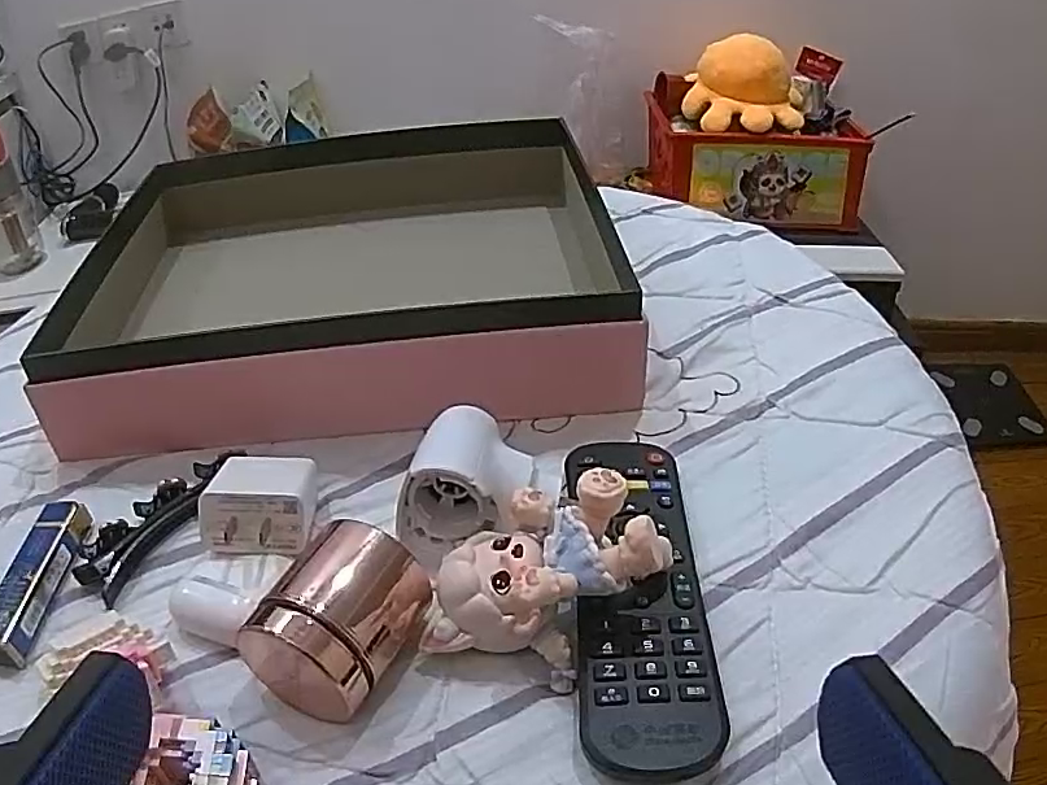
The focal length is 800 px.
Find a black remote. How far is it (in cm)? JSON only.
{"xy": [649, 692], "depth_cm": 23.1}
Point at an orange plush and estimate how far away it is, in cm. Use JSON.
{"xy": [742, 77], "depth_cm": 105.5}
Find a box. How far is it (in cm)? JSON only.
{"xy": [367, 282], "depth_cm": 45.5}
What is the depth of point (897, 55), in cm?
116.8
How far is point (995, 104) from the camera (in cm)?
120.3
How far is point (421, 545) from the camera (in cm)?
29.8
